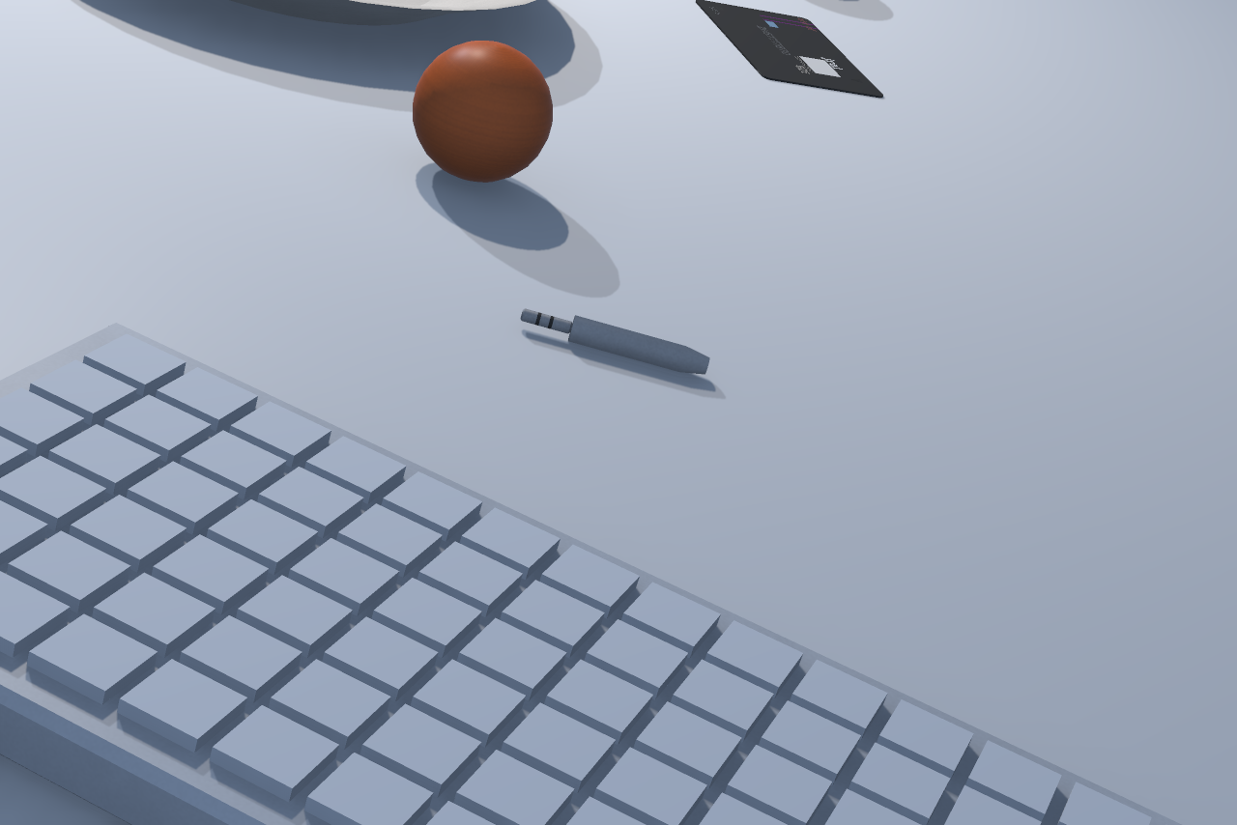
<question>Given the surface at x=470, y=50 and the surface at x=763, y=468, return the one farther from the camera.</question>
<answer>the surface at x=470, y=50</answer>
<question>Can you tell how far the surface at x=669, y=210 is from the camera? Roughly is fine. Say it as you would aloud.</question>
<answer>sixty-nine centimetres</answer>
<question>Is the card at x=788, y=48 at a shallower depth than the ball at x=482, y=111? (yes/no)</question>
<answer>no</answer>
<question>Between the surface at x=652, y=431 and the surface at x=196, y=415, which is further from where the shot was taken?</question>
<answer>the surface at x=652, y=431</answer>
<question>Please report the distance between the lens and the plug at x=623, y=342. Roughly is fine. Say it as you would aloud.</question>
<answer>fifty-eight centimetres</answer>
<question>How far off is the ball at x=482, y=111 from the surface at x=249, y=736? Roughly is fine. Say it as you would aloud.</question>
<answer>thirty centimetres</answer>
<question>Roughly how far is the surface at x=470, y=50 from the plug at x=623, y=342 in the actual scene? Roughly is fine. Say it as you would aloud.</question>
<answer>twelve centimetres</answer>
